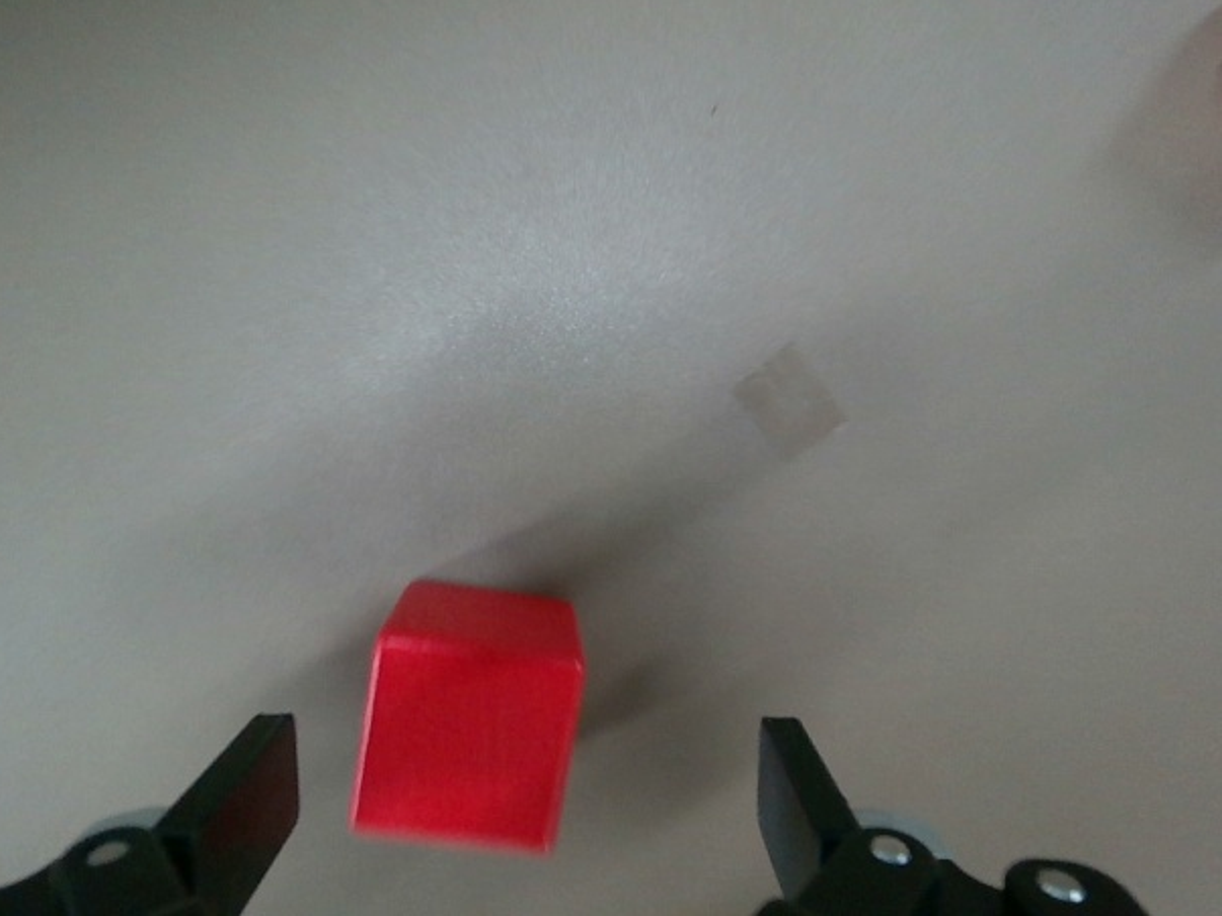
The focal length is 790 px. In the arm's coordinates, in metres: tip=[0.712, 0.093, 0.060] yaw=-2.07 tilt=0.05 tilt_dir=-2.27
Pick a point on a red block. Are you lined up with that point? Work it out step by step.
Red block: at (477, 673)
Where the gripper would land: (531, 694)
Offset right in the image ~ -0.012 m
Offset up in the image ~ 0.006 m
Image right, in the arm's axes = (cos(yaw), sin(yaw)) = (cos(-2.07), sin(-2.07)) = (-0.479, -0.878)
Image up, in the arm's axes = (-sin(yaw), cos(yaw)) = (0.878, -0.479)
Move = offset right * image right + offset up * image up = -0.012 * (-0.479, -0.878) + 0.006 * (0.878, -0.479) = (0.011, 0.008) m
Goal = tip + move = (0.712, 0.093) + (0.011, 0.008) = (0.723, 0.101) m
Distance to move = sqrt(0.011**2 + 0.008**2) = 0.014 m
Lined up (within 0.02 m)? 0.014 < 0.02, so yes
